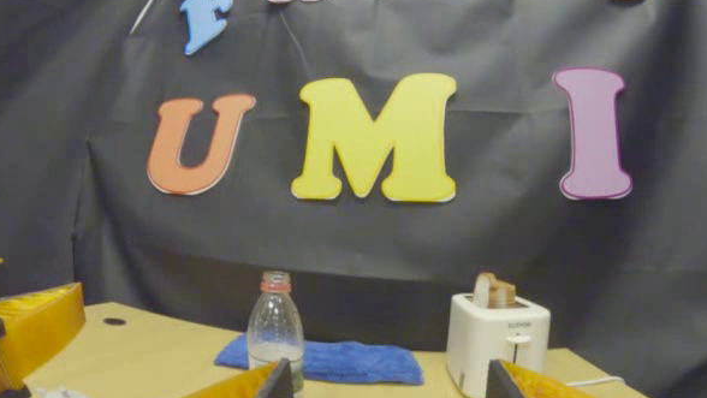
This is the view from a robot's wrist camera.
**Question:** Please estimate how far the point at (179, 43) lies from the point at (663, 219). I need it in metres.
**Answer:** Approximately 1.460 meters

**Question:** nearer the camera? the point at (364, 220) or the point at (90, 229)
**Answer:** The point at (364, 220)

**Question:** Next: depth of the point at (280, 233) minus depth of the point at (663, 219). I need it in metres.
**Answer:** Approximately 0.249 meters

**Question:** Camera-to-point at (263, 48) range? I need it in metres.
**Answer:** Approximately 1.020 meters

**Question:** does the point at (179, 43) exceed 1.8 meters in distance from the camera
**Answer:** No

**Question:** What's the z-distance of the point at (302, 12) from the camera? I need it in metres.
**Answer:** Approximately 1.009 meters

